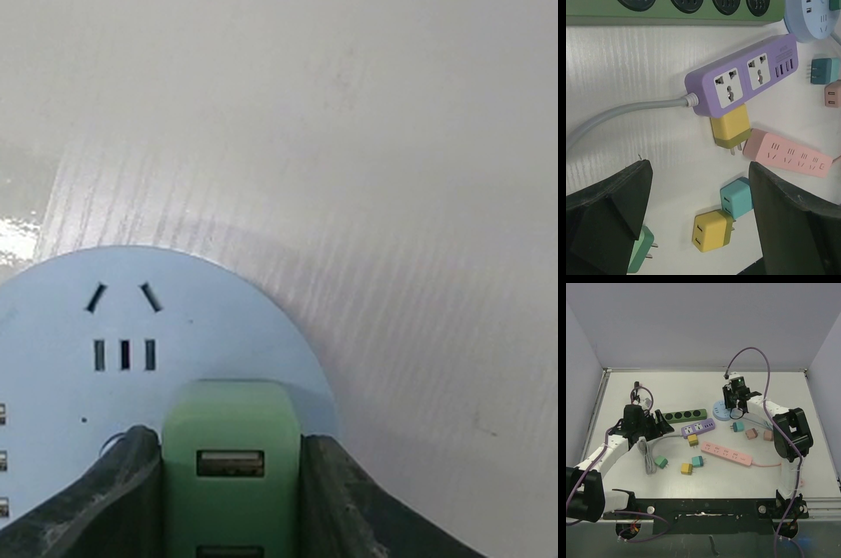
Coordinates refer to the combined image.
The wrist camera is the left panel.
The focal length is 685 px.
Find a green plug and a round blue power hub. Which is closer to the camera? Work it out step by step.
Green plug: pixel (232, 492), depth ≈ 12.4 cm
Round blue power hub: pixel (40, 385), depth ≈ 17.1 cm
Compare the depths: 12.4 < 17.1
Closer to the camera: green plug
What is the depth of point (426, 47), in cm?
18.0
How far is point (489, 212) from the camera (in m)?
0.184
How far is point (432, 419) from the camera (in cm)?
19.0
